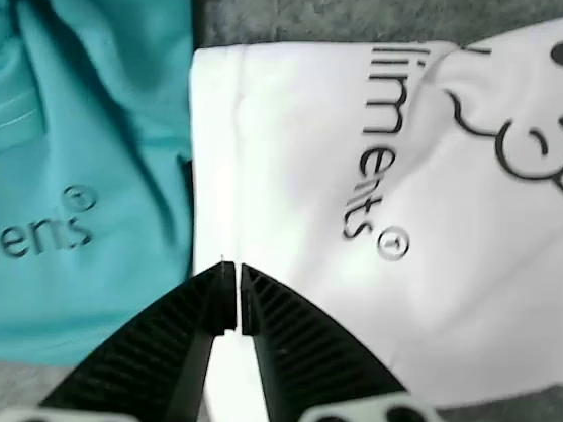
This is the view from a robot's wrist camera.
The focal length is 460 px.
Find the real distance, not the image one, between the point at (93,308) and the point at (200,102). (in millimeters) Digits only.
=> 96
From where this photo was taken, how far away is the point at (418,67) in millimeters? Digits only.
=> 175
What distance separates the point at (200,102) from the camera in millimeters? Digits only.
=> 171
